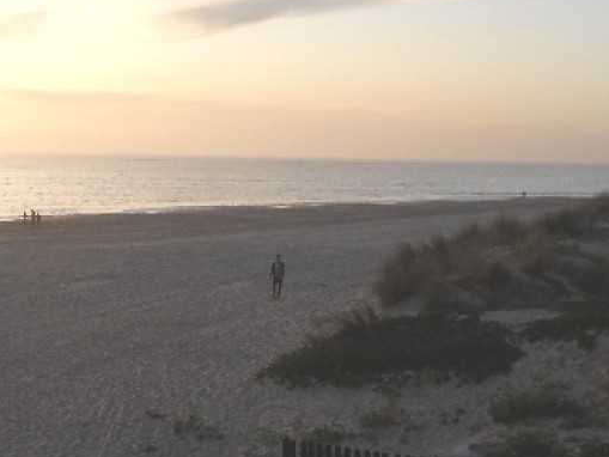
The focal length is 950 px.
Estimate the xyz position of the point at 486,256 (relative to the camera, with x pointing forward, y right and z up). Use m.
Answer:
(25.53, 4.78, -0.74)

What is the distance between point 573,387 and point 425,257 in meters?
11.3

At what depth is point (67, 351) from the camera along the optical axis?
19.9 meters

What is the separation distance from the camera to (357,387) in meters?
15.4

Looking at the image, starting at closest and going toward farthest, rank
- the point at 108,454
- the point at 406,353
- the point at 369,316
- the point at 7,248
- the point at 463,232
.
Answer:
the point at 108,454, the point at 406,353, the point at 369,316, the point at 463,232, the point at 7,248

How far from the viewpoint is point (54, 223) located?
6043 cm

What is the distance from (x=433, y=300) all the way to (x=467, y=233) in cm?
1173

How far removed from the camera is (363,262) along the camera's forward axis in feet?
117

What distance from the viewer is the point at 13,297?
27419 millimetres

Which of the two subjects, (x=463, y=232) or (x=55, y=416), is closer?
(x=55, y=416)

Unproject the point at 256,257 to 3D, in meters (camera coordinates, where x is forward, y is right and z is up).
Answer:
(37.76, -1.91, -1.17)

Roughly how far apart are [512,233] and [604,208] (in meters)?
11.9

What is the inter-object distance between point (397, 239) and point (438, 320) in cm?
2770

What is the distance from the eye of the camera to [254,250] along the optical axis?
4062 centimetres

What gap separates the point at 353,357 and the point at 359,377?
2.47ft

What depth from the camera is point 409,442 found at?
13121 millimetres

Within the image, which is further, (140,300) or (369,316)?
(140,300)

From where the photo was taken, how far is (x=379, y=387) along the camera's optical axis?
598 inches

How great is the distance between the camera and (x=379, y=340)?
57.2 feet

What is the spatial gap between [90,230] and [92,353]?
118ft

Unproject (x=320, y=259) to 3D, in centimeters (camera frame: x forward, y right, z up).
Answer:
(3713, 59, -119)

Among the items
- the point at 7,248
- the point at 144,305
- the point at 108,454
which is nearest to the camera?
the point at 108,454

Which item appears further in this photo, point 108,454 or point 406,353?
point 406,353
